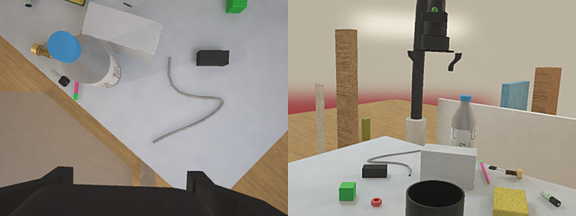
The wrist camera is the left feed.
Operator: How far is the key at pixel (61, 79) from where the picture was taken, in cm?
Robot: 37.8 cm
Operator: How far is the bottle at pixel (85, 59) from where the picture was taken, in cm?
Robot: 20.4 cm
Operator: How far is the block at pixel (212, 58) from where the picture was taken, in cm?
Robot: 35.2 cm
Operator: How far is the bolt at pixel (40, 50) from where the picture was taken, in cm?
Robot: 35.9 cm
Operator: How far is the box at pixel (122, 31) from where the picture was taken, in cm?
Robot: 29.3 cm
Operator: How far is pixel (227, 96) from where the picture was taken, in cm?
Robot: 38.2 cm
